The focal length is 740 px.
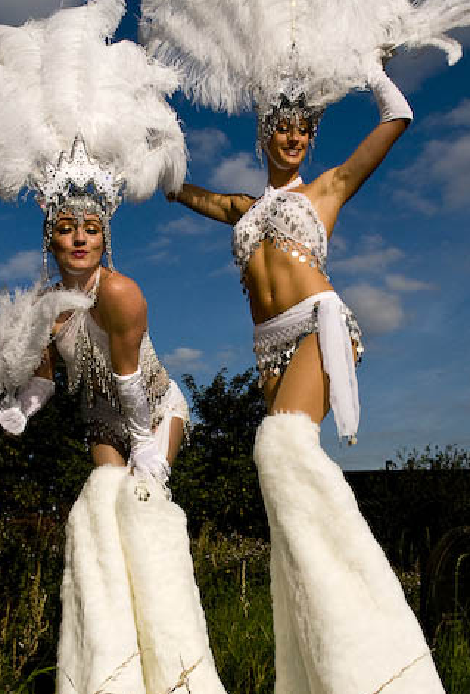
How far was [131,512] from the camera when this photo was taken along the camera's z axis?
120 inches

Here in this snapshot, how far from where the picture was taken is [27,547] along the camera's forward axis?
6.04 m

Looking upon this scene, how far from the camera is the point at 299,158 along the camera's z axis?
3.54 m

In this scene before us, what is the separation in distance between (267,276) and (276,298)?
12 centimetres

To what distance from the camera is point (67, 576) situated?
3083mm

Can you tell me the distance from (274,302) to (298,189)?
24.7 inches

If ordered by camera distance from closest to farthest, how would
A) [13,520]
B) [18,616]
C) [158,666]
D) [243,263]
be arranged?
[158,666]
[243,263]
[18,616]
[13,520]

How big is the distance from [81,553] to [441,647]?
2.09 metres

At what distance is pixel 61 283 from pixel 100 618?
144 cm

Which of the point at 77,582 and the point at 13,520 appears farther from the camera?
the point at 13,520

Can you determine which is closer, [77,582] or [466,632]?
[77,582]

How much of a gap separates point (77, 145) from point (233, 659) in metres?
2.83

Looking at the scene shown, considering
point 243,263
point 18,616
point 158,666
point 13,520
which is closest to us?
point 158,666

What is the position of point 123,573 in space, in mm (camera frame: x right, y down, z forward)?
(-458, 928, 3003)

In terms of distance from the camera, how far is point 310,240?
3.31 metres

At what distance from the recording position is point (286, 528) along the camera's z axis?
107 inches

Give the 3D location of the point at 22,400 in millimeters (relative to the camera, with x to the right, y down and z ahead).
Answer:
(-979, 245, 3387)

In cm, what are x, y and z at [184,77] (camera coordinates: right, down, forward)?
(-24, -131, 362)

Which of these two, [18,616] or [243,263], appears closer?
[243,263]

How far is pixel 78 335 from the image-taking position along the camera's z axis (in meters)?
3.30

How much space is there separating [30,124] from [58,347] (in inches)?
38.7

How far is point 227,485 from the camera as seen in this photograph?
31.9 ft

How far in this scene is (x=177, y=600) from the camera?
298cm
